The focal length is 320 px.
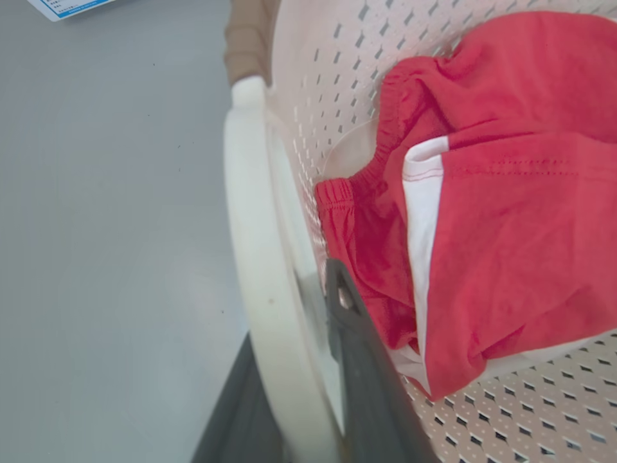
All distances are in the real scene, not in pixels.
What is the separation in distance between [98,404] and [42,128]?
342mm

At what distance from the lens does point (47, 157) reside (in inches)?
15.34

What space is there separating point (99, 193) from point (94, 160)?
61 mm

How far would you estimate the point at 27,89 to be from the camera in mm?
391

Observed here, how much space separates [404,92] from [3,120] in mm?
482

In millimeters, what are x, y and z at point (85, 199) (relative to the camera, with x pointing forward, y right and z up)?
(353, -247, 35)

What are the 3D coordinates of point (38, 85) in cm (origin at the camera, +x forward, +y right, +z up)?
(39.2, -33.3, 18.1)

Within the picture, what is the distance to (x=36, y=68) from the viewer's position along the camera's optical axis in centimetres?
39.2

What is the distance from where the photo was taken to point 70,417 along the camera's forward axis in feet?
0.817

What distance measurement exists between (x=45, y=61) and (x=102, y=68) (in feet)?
0.234

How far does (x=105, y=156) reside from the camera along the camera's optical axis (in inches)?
14.83

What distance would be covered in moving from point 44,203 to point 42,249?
0.066 meters

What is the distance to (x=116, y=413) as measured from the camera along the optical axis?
24.7cm

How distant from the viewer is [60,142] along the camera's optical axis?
0.392 meters

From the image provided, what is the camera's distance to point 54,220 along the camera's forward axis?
0.351m

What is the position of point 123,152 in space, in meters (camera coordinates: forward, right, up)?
(0.368, -0.212, 0.091)

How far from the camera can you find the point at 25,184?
386 millimetres

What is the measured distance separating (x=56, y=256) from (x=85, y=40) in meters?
0.273
